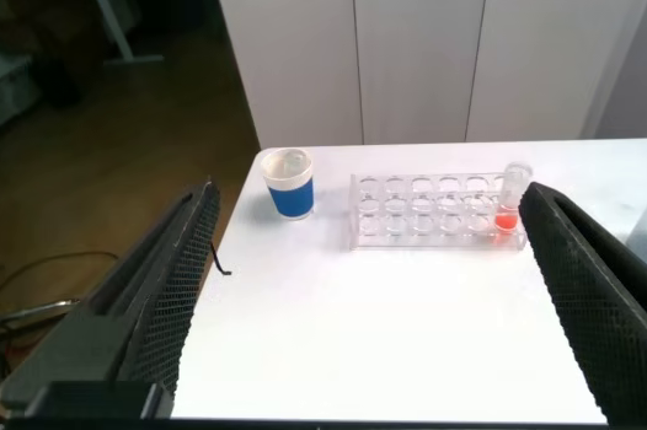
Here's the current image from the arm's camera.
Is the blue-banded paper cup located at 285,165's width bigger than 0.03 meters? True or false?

True.

